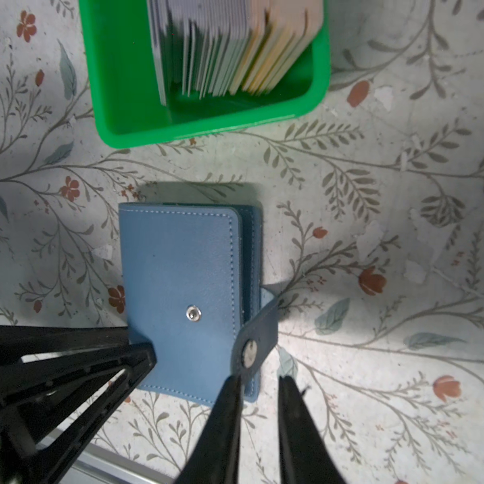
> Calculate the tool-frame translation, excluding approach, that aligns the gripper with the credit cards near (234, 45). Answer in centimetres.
Shift 0.7 centimetres to the left and 10.0 centimetres up.
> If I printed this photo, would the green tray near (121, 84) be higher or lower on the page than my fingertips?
In the photo, the green tray near (121, 84) appears higher than the fingertips.
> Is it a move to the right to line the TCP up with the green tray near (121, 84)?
No
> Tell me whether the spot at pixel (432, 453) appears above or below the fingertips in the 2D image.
The spot at pixel (432, 453) appears below the fingertips in the 2D image.
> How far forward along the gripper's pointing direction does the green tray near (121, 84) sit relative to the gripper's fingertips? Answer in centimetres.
7.3 centimetres along the approach axis.
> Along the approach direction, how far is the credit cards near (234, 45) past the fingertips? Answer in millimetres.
Estimated 47 millimetres.
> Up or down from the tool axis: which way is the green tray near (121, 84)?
In the gripper's own frame, the vertical direction toward the green tray near (121, 84) is up.
